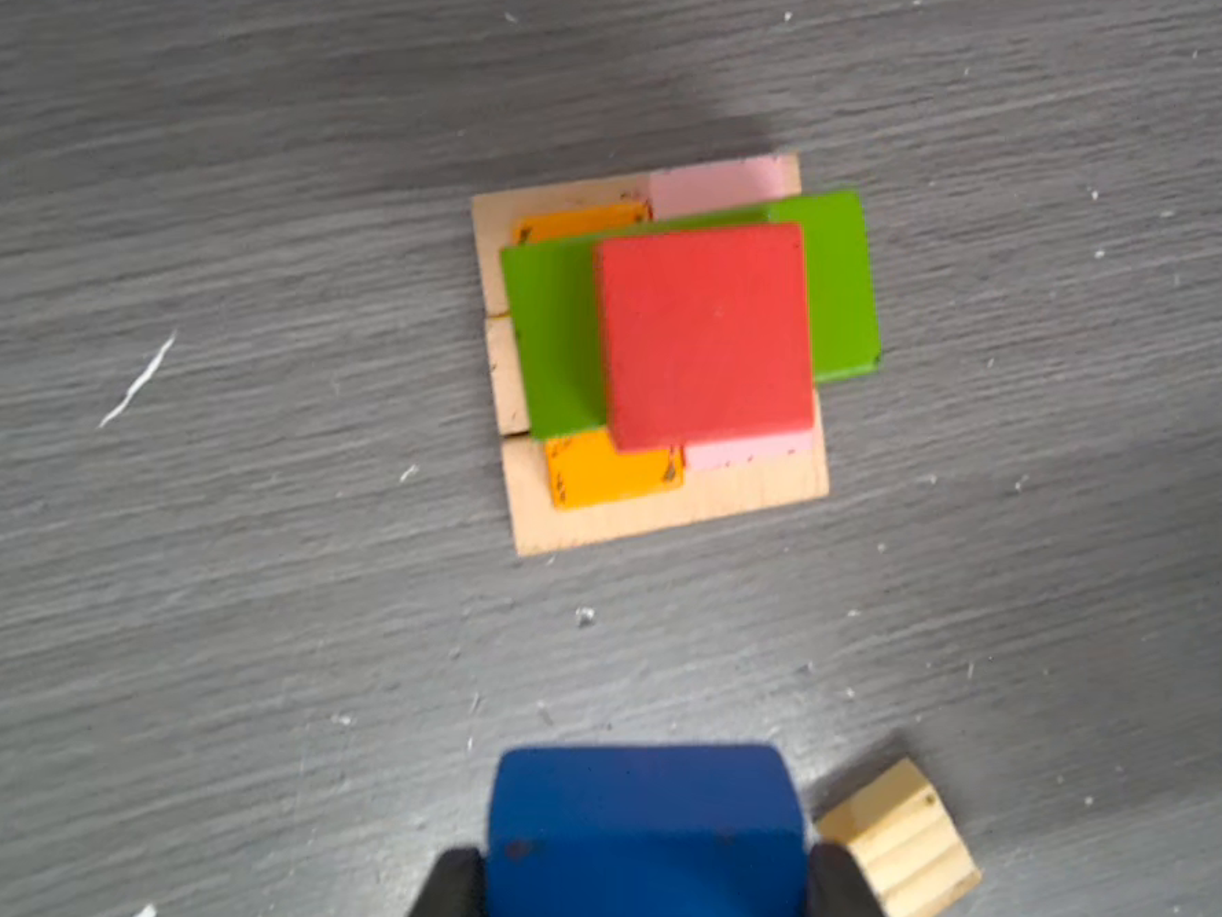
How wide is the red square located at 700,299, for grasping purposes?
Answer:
3.1 centimetres
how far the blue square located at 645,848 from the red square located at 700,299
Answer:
7.3 centimetres
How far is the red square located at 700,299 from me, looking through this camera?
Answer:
13.5 centimetres
